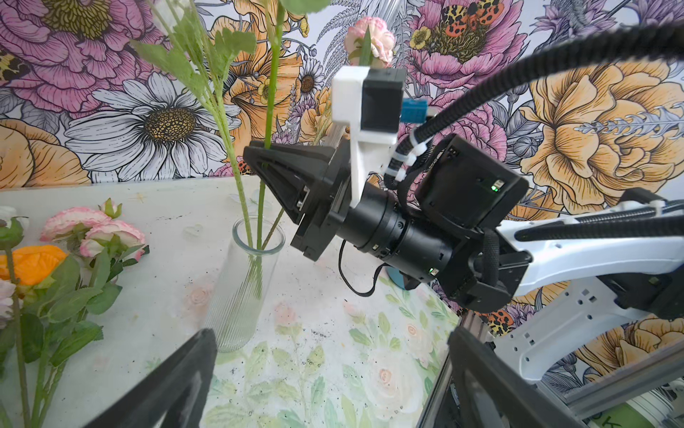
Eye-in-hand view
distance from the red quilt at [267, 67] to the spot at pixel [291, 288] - Not in the image
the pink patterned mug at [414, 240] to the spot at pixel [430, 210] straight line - No pink patterned mug in this image
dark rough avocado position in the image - Dark rough avocado not found
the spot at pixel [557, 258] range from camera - 231 millimeters
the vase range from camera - 316 millimeters
